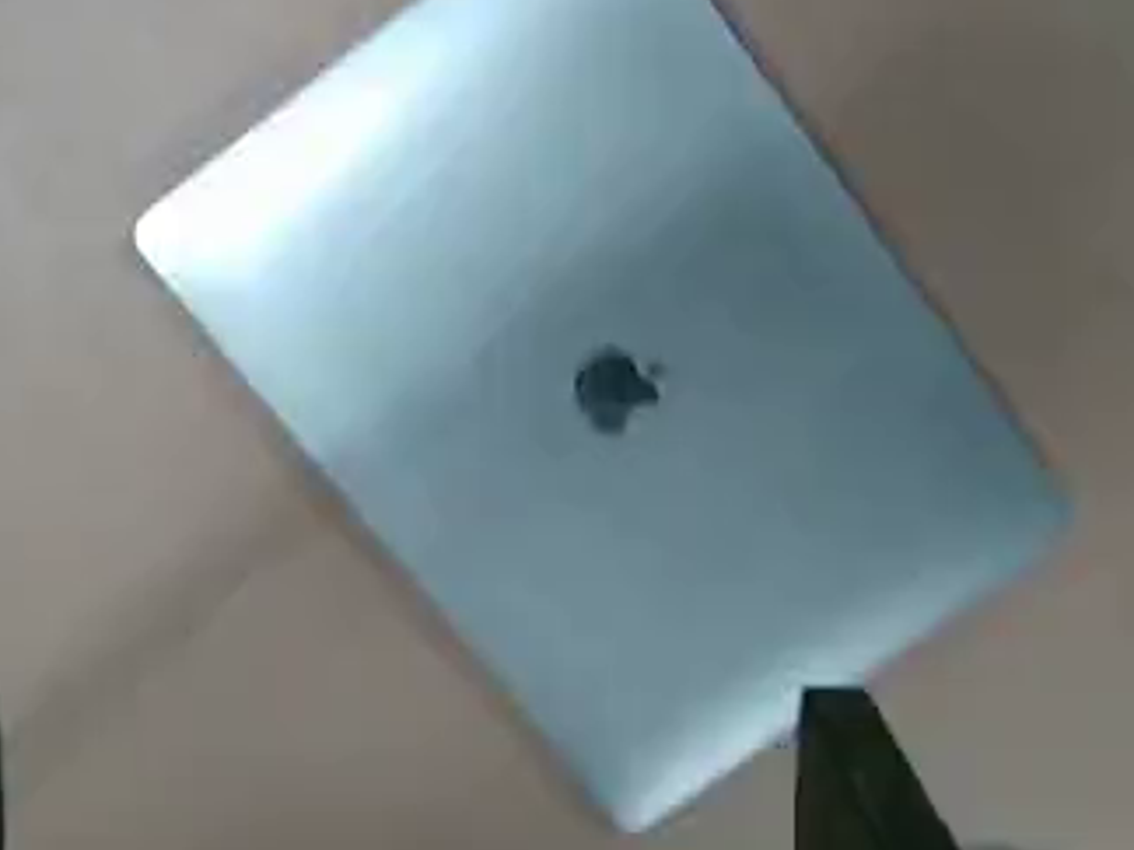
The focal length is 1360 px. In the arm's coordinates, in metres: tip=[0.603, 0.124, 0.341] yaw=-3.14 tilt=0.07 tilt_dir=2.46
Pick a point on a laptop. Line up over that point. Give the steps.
Laptop: at (603, 355)
Going straight down, the gripper lands at: (423, 247)
Offset right in the picture ≈ 0.065 m
Offset up in the picture ≈ -0.040 m
Picture right, in the arm's axes = (cos(yaw), sin(yaw)) = (cos(-3.14), sin(-3.14)) = (-1.000, -0.002)
Picture up, in the arm's axes = (-sin(yaw), cos(yaw)) = (0.002, -1.000)
Move = offset right * picture right + offset up * picture up = 0.065 * (-1.000, -0.002) + (-0.040) * (0.002, -1.000) = (-0.065, 0.040) m
New position = tip + move = (0.603, 0.124) + (-0.065, 0.040) = (0.538, 0.164) m
Length of the move = sqrt((-0.065)^2 + 0.040^2) = 0.076 m
Lined up before the move (within 0.02 m)? 0.076 >= 0.02, so no
